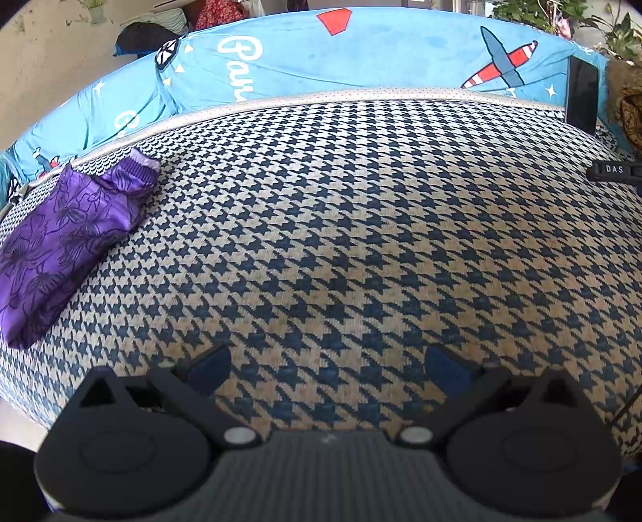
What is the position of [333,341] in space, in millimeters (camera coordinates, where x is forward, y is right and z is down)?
(177, 3, 39)

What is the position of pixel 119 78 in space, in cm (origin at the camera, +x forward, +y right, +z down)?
(40.7, -43.9, -41.7)

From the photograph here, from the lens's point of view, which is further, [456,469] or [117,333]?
[117,333]

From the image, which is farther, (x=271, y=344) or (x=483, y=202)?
(x=483, y=202)

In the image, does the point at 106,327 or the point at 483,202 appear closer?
the point at 106,327

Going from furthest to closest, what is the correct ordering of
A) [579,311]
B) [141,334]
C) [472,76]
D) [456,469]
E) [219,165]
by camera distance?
[472,76]
[219,165]
[141,334]
[579,311]
[456,469]

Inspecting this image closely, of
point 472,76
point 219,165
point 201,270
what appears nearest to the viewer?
point 201,270

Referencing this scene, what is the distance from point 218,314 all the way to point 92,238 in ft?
0.63

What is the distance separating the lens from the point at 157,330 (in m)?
0.20

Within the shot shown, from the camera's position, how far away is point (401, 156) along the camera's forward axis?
297 mm

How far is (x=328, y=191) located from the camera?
0.27m

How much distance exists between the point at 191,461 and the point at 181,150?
44.7 centimetres

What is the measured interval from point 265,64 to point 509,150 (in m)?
0.41

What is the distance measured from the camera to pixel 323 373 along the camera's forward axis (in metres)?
0.17

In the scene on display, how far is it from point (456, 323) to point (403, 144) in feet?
0.74

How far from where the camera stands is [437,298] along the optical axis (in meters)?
0.18

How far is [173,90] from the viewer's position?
0.43 m

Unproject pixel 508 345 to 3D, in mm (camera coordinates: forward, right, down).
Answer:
(156, 110, 42)

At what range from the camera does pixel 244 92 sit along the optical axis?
44.5 centimetres

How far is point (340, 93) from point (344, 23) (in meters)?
0.14

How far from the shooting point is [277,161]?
32.0cm

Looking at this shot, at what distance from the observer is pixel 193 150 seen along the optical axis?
0.37 meters

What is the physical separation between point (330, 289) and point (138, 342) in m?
0.15
